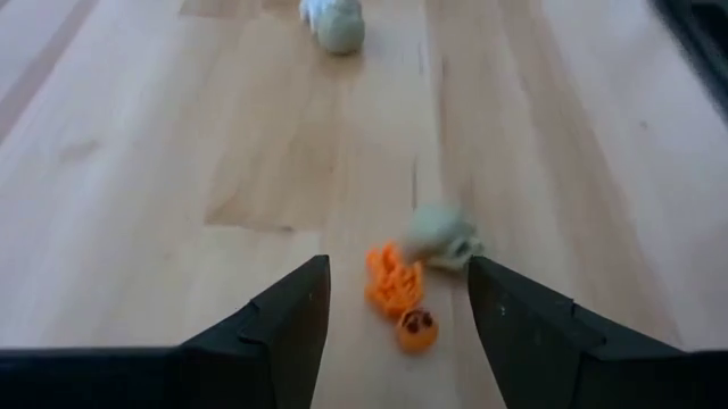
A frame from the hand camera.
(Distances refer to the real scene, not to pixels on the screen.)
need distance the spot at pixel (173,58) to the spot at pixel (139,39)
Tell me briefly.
Best guess: 2.4 cm.
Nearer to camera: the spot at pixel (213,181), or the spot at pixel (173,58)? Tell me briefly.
Should be the spot at pixel (213,181).
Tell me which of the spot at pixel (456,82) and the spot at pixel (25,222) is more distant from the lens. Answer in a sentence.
The spot at pixel (456,82) sits farther back.
